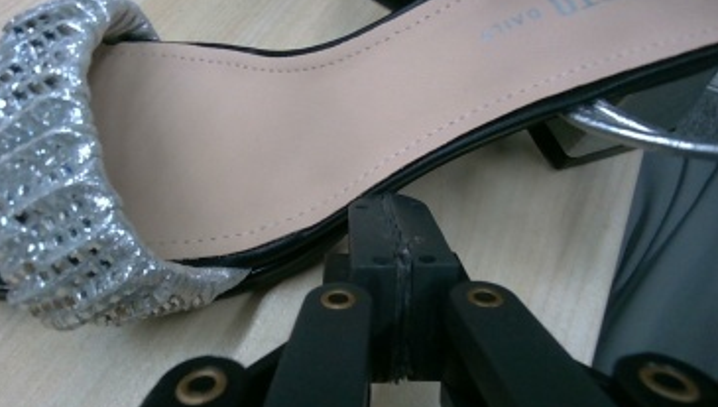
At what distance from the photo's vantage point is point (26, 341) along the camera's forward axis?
0.102 meters

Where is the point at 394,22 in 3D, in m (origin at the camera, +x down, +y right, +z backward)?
(-0.054, 0.011, -0.127)

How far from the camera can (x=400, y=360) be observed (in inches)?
3.14

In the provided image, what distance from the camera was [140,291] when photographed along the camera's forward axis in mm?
93

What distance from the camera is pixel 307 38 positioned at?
159 mm

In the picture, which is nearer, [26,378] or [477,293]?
[477,293]

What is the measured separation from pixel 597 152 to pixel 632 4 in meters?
0.045

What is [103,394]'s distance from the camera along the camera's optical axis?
9.8 cm

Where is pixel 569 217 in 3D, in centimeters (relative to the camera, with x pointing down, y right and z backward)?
(0.4, 6.5, -13.3)

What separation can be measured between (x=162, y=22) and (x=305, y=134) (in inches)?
3.31

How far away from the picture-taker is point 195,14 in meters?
0.161

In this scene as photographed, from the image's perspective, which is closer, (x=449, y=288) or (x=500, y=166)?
(x=449, y=288)

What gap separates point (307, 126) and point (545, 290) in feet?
0.273

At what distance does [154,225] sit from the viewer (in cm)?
11.4

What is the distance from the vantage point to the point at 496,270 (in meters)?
0.125

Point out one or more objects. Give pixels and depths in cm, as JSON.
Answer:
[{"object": "glittering strap", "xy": [56, 154], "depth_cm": 8.8}]

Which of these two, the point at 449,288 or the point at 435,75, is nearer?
the point at 449,288

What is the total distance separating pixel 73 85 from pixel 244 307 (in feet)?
0.216
